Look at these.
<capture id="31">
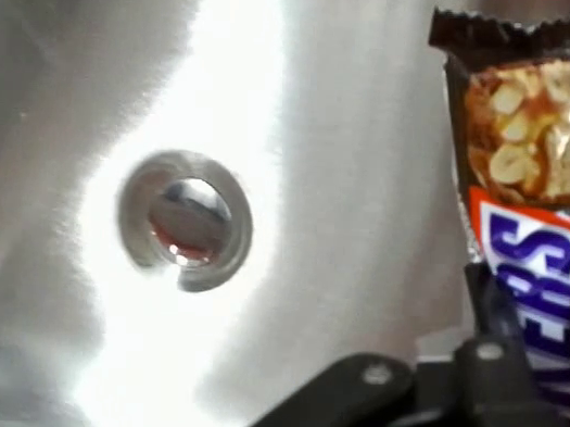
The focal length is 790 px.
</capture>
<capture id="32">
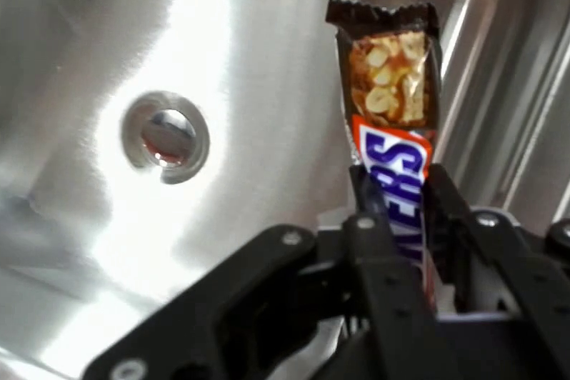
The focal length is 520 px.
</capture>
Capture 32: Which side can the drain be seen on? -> Left
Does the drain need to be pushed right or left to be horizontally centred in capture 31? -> Right
